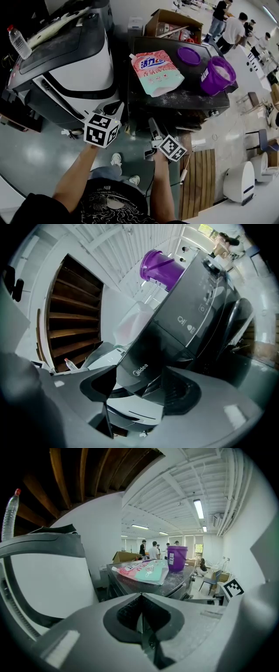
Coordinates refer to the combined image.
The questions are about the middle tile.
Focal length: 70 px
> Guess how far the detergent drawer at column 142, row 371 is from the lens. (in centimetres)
14 cm.
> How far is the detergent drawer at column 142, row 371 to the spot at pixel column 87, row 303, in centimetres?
168 cm.
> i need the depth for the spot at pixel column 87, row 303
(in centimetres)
114 cm.
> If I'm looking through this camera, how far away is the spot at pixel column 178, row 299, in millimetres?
110 mm.
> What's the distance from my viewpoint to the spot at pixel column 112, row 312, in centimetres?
145 cm.
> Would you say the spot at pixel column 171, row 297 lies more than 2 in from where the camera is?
Yes.
